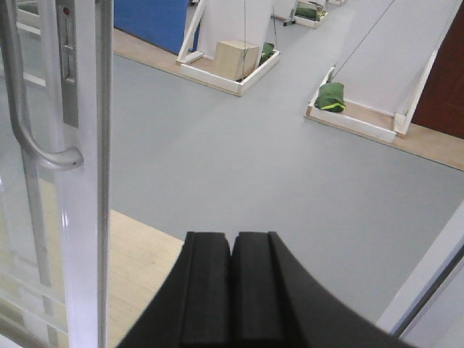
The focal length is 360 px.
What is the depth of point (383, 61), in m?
2.828
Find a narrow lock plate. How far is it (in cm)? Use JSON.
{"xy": [69, 59], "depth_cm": 44.2}
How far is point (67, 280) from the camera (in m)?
0.735
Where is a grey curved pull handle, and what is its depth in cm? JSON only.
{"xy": [67, 159], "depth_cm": 51.6}
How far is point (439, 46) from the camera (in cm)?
262.9
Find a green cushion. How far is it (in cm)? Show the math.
Location: (329, 101)
Opposite edges: (317, 97), (343, 97)
Apparent size = 343 − 317 = 26 px
True size ≈ 19.8 cm
Distance = focal length × true size / apparent size = 360 × 19.8 / 26 = 274.2 cm
